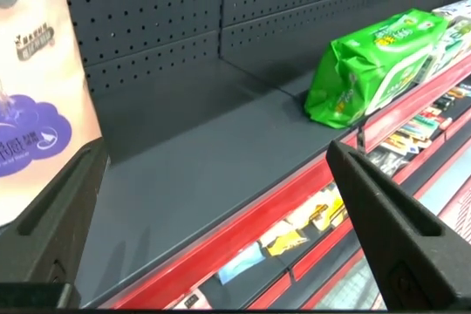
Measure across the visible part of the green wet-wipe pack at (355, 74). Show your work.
Real span ≈ 22.0 cm
Edge pixels: (305, 102), (448, 23)
Span in pixels = √((448 − 305)² + (102 − 23)²) = 163 px
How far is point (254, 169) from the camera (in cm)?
34.6
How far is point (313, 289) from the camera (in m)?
1.036
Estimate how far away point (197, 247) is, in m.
0.282
